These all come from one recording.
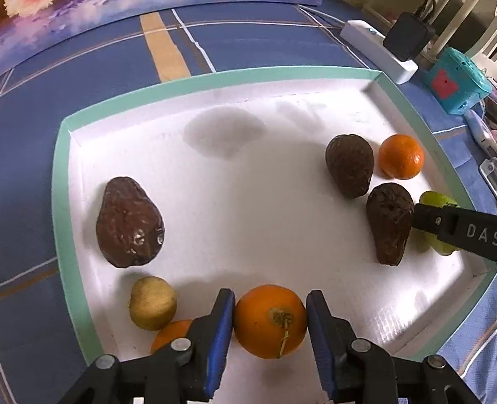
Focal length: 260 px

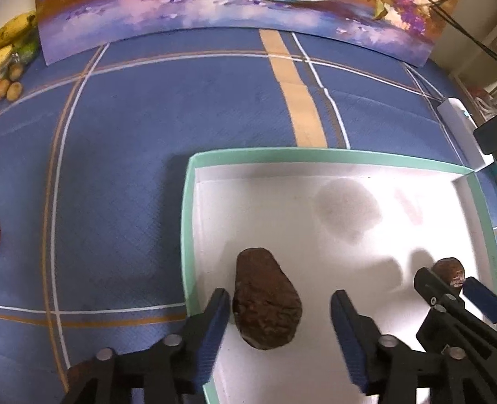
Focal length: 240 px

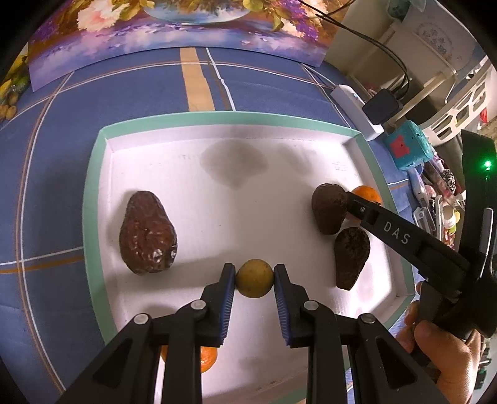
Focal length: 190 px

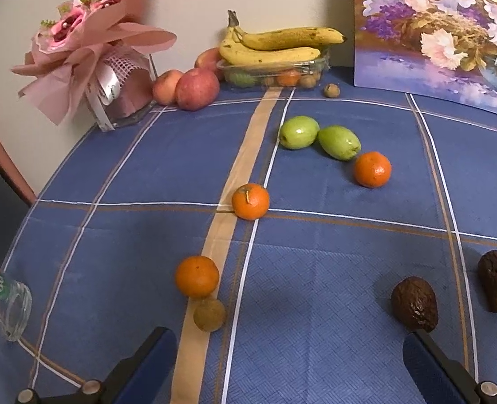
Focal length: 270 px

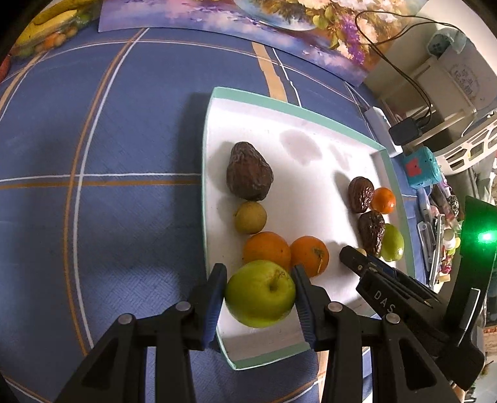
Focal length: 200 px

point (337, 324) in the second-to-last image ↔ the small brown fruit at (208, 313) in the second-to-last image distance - 99 mm.
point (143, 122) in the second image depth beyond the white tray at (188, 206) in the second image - 46 mm.
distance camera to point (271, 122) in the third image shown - 168 mm.
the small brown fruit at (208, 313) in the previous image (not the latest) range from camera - 192 mm.
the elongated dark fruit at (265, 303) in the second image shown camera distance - 109 mm.
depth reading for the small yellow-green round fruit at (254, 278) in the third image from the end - 111 mm.
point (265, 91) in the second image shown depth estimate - 201 mm.
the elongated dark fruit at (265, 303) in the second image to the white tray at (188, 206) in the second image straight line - 65 mm.
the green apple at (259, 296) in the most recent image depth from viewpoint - 90 mm.
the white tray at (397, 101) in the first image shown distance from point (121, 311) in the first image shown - 294 mm.
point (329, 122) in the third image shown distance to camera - 242 mm.
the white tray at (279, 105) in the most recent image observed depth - 199 mm.
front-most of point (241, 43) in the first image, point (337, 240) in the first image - Point (337, 240) in the first image.
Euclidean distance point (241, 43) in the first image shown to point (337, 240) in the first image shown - 223 mm.
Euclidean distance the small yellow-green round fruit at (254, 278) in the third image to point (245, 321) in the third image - 42 mm.
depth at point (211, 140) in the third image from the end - 160 mm.
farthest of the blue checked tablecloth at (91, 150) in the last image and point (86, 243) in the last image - The blue checked tablecloth at (91, 150) in the last image.
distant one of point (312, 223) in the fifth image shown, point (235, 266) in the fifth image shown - Point (312, 223) in the fifth image shown.
